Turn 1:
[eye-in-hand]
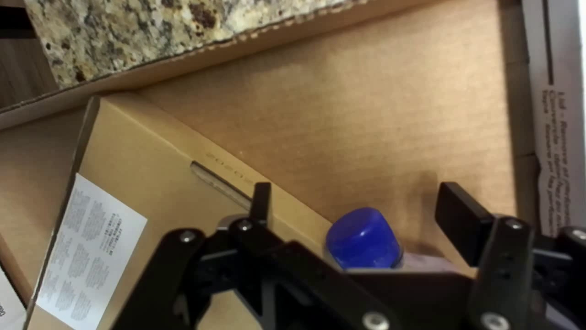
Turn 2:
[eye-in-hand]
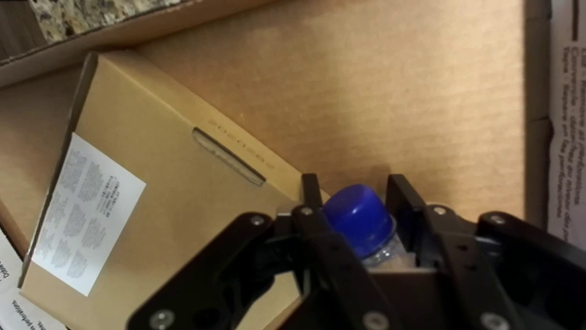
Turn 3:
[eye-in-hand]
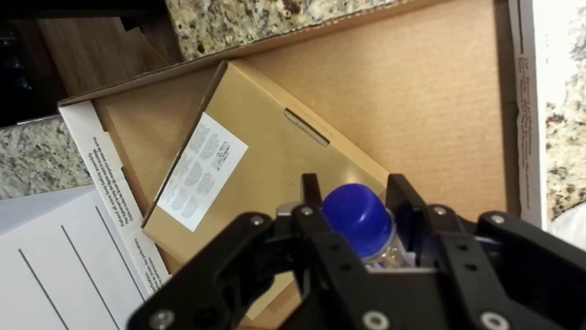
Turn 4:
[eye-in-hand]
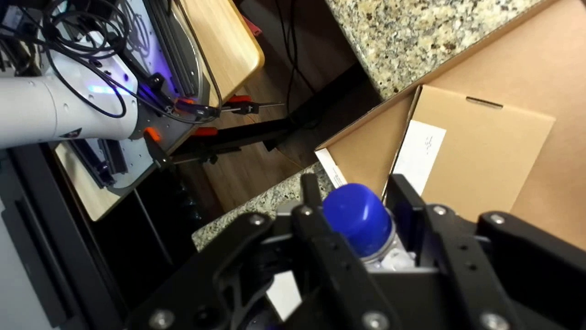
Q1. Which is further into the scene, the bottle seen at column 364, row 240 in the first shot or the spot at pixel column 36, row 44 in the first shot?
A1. the spot at pixel column 36, row 44 in the first shot

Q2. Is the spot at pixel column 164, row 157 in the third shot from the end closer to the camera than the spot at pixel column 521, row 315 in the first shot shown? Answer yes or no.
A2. no

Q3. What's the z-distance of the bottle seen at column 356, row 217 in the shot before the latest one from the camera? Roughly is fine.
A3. around 15 centimetres

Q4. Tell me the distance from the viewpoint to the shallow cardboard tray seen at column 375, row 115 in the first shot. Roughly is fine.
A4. around 17 centimetres

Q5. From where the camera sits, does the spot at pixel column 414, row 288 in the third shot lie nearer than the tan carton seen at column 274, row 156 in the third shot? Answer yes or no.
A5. yes

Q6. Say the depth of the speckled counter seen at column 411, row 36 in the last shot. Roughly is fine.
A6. around 49 centimetres

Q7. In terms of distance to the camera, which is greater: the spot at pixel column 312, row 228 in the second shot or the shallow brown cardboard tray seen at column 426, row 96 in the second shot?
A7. the shallow brown cardboard tray seen at column 426, row 96 in the second shot

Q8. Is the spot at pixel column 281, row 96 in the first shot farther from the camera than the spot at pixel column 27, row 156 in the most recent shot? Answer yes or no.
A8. no

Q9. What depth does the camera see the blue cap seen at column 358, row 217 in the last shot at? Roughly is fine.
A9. around 15 centimetres

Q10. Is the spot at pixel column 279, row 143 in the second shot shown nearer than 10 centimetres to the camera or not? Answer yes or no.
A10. no

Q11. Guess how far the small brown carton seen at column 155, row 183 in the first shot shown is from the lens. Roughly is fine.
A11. around 18 centimetres

